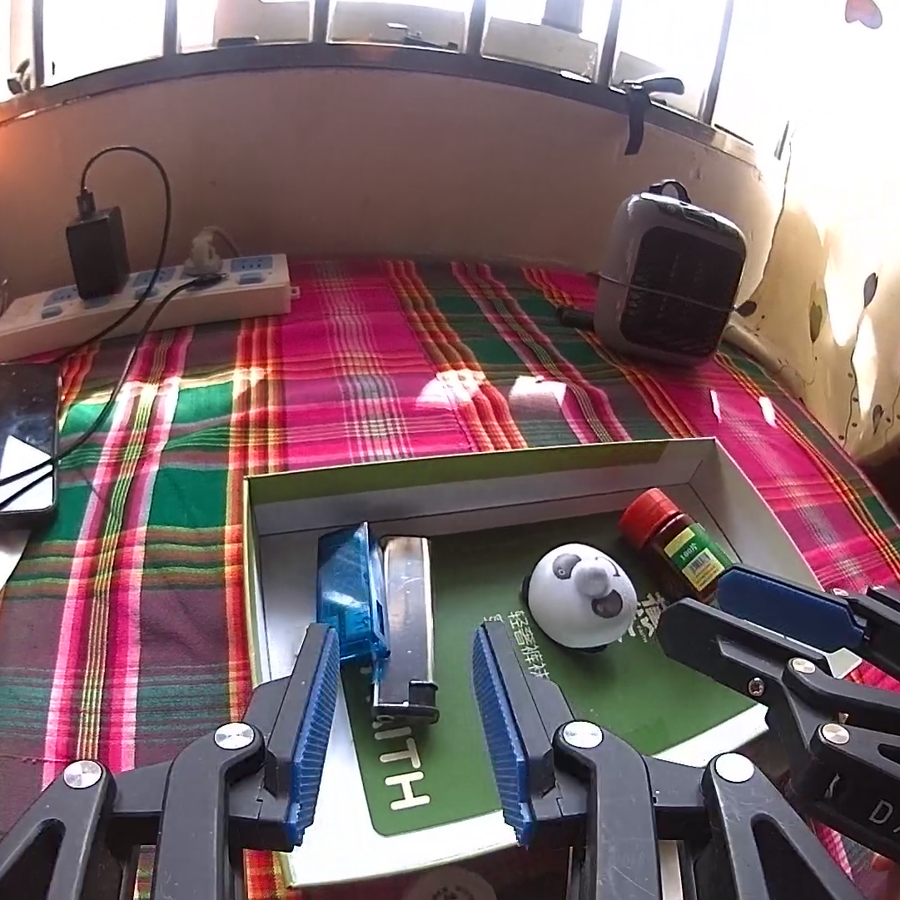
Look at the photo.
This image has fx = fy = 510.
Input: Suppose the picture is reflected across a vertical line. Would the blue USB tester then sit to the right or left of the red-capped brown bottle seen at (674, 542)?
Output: right
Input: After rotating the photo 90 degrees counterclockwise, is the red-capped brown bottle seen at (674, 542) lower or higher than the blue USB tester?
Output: higher
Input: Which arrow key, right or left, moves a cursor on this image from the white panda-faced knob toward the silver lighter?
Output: left
